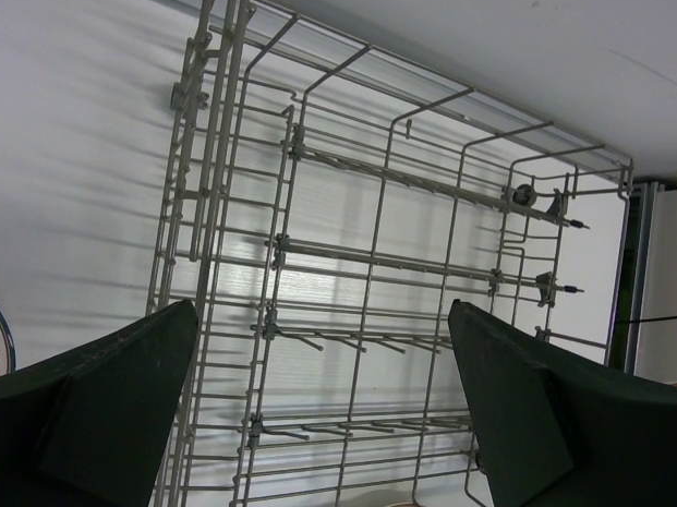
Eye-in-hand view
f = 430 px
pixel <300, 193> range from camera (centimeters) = 47
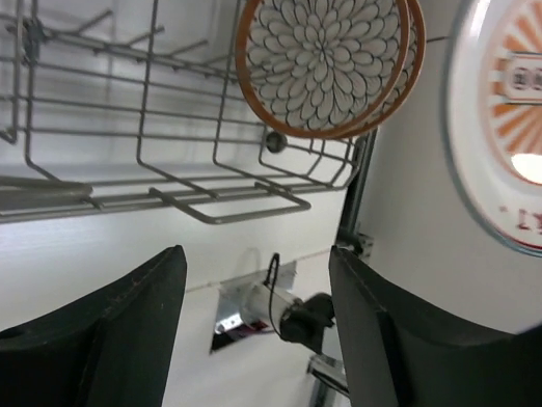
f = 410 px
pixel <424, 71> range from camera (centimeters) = 98
